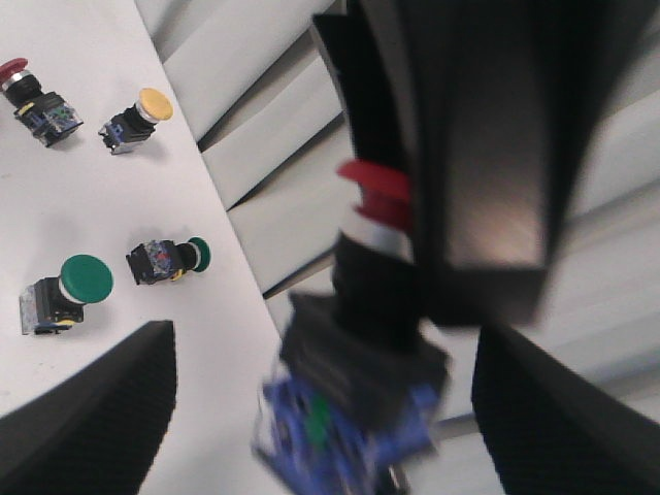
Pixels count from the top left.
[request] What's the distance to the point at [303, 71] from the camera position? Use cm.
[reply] 56.1 cm
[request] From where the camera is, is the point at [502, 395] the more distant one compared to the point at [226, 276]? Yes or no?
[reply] No
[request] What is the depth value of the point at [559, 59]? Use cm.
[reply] 8.0 cm
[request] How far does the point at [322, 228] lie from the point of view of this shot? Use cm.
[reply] 57.4 cm
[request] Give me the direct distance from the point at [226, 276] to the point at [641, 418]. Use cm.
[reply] 55.4 cm
